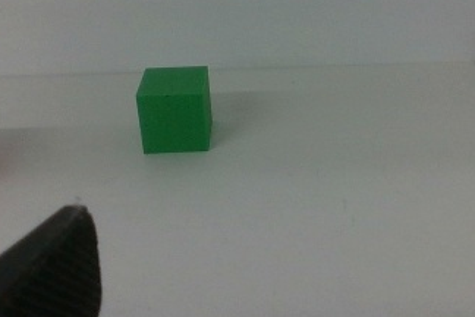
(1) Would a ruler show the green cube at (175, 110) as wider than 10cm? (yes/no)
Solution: no
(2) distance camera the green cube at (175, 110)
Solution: roughly 0.497m
